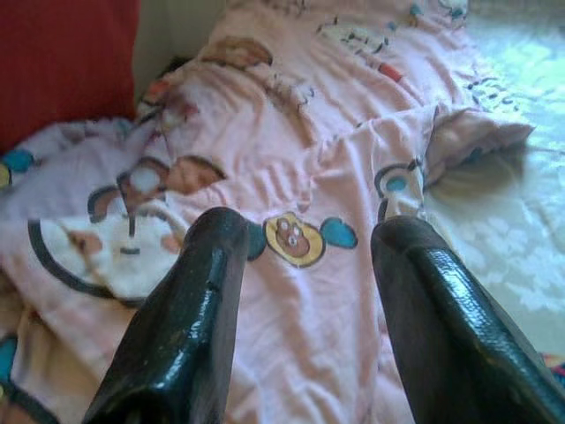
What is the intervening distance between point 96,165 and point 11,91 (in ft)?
0.413

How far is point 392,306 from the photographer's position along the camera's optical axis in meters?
0.092

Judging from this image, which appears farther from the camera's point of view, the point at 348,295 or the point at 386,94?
the point at 386,94

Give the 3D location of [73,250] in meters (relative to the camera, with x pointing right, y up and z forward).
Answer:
(-0.185, -0.034, 0.309)

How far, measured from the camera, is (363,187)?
468 mm

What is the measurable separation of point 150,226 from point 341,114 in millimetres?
424

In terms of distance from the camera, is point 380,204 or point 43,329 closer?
point 43,329

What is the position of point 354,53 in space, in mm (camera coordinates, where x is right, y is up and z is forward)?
(163, 374, 840)

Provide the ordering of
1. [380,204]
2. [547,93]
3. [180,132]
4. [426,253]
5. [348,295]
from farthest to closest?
[547,93], [180,132], [380,204], [348,295], [426,253]

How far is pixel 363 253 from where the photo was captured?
42.2 cm

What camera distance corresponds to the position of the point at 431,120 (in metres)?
0.528

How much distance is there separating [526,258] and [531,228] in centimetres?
6.5

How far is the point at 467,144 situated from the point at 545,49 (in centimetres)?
67.5

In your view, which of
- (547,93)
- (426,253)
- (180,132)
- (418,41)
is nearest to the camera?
(426,253)

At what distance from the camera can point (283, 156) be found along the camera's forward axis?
538 mm

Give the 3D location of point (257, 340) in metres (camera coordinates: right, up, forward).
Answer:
(-0.027, -0.125, 0.345)

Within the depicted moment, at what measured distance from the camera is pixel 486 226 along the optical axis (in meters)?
0.512

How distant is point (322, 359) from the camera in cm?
34.7

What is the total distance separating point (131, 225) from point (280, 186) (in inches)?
7.98

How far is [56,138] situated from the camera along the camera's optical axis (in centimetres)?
51.1

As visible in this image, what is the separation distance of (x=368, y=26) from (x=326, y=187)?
69.9 cm

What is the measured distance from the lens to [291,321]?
366 mm
